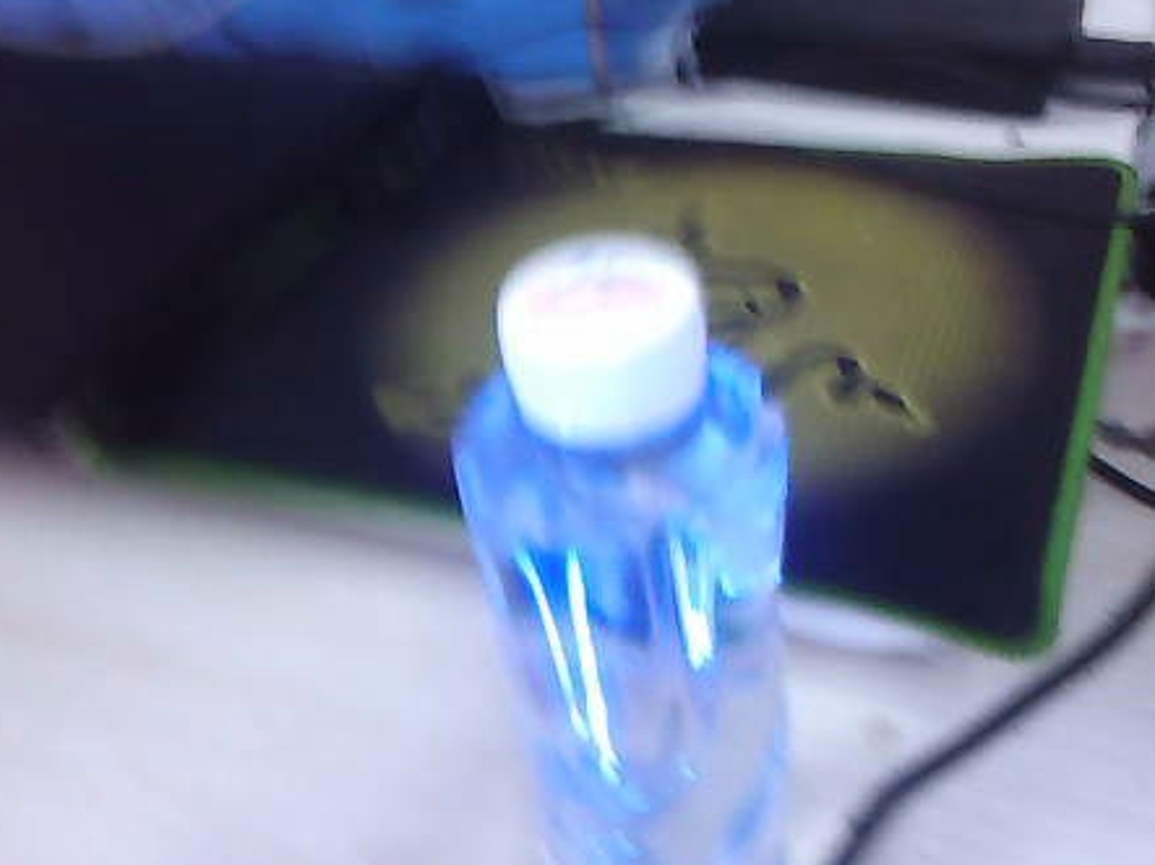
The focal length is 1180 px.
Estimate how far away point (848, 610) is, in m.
0.28
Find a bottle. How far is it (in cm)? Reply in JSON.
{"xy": [632, 623], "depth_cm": 18.7}
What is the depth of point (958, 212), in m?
0.42
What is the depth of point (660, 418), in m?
0.18
